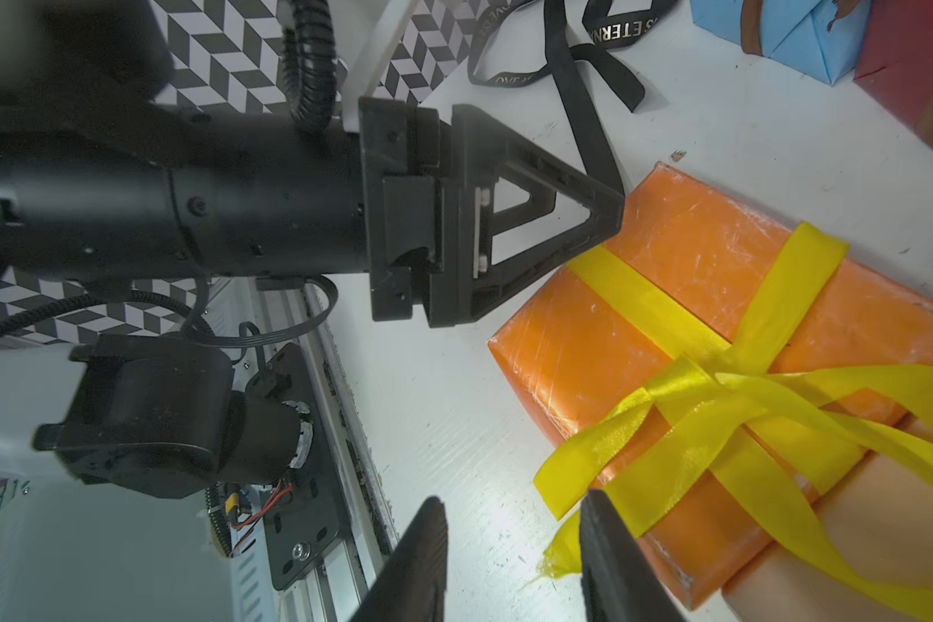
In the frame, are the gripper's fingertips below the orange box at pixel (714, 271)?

Yes.

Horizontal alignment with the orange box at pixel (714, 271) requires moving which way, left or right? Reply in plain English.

With respect to the fingers, the orange box at pixel (714, 271) is located on the right.

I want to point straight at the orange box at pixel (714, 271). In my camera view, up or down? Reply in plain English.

In the camera picture, the jaws need to travel toward the orange box at pixel (714, 271) by going up.

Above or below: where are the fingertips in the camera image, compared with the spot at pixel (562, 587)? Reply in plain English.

In the camera image, the fingertips are above the spot at pixel (562, 587).

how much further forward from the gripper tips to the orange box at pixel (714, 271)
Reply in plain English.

The approach depth from the fingertips to the orange box at pixel (714, 271) is about 89 millimetres.

